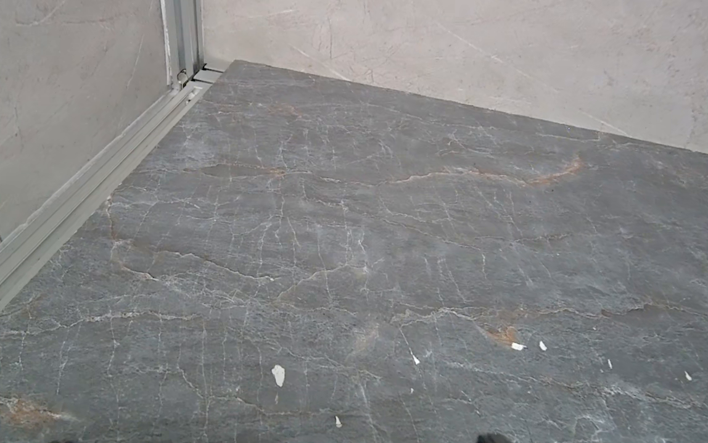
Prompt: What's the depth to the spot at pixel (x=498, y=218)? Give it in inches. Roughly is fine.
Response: ~13 in

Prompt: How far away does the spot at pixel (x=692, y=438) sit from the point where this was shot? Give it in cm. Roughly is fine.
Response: ~22 cm

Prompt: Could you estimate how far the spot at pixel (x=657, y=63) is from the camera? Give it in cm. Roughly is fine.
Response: ~44 cm

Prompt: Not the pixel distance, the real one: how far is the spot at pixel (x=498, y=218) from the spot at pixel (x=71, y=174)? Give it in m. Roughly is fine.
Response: ~0.35 m

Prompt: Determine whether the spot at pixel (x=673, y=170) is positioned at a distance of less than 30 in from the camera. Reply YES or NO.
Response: YES

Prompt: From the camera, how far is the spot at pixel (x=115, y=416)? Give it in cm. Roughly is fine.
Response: ~16 cm

